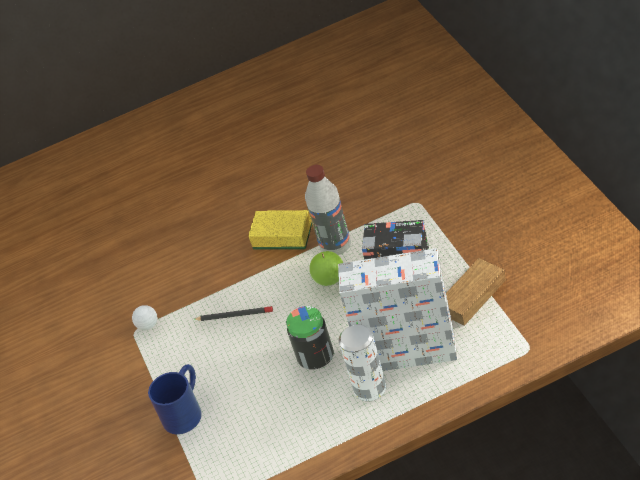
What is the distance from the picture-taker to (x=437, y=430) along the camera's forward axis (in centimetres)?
197.7

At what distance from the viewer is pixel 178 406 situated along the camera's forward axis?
201.9cm

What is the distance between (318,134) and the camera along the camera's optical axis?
2.52m

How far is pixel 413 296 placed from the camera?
1.95m

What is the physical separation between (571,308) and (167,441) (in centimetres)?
68.9

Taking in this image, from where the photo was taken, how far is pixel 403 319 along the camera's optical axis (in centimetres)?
198.2

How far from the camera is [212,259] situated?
233.3 cm

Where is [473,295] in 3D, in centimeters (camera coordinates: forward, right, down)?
(210.7, 25.3, 9.1)

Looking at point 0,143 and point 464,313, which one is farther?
point 0,143

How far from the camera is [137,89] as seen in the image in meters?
2.67

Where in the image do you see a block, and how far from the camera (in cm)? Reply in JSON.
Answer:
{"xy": [473, 290], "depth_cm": 211.5}

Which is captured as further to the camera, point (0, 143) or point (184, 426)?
point (0, 143)

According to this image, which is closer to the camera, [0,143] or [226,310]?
[226,310]

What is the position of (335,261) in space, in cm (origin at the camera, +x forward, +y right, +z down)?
(219.5, 2.7, 3.7)

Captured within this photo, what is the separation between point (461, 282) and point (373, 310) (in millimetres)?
230

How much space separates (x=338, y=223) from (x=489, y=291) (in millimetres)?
293

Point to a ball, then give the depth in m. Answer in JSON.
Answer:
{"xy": [144, 317], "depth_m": 2.211}

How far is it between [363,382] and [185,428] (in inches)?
11.88

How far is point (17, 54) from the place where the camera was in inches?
98.84
